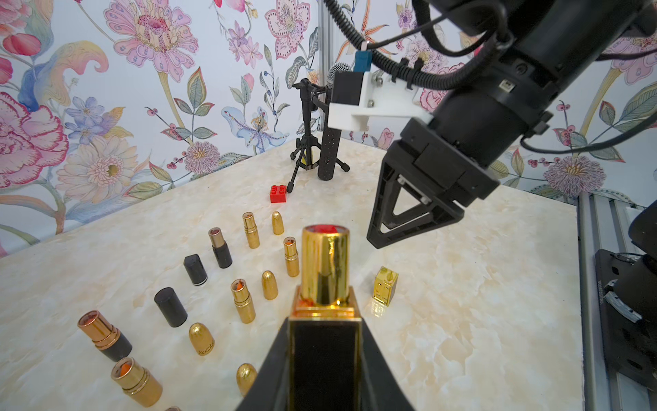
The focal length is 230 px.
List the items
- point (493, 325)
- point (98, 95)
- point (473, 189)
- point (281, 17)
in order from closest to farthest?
point (473, 189)
point (493, 325)
point (98, 95)
point (281, 17)

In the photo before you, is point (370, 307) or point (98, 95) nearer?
point (370, 307)

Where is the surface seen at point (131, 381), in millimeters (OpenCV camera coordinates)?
(-168, 147, 199)

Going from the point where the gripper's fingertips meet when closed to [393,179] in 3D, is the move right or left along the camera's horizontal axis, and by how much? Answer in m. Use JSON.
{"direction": "right", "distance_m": 0.050}

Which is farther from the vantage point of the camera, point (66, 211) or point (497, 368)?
point (66, 211)

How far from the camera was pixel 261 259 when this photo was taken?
370 millimetres

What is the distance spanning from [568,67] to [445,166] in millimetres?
73

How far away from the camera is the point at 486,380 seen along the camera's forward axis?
0.236 m

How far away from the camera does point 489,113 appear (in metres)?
0.137

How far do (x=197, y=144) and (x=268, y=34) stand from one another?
340 millimetres

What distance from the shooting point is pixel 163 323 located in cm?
28.8

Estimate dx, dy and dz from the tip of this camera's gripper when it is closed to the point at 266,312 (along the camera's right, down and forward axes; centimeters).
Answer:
(-7.6, 8.6, 20.2)

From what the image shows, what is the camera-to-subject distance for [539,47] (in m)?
0.121

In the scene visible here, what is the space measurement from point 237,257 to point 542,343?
411mm

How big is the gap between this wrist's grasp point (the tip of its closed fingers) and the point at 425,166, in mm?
111

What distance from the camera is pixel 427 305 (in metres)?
0.301

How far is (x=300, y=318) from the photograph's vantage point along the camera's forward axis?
74 mm

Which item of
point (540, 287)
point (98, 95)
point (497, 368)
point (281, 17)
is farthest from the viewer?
point (281, 17)

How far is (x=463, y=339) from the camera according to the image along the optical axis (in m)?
0.268

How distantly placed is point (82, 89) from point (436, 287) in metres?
0.665

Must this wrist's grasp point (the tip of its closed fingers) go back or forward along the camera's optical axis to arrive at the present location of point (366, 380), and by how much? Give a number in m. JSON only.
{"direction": "back", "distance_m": 0.029}

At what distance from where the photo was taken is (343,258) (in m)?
0.077

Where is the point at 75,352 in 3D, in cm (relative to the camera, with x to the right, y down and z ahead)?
(-28.5, 16.3, 26.2)

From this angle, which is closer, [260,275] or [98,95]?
[260,275]

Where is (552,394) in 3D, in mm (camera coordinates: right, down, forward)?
(224, 180, 227)

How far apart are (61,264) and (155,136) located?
0.276 meters

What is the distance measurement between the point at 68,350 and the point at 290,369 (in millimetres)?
361
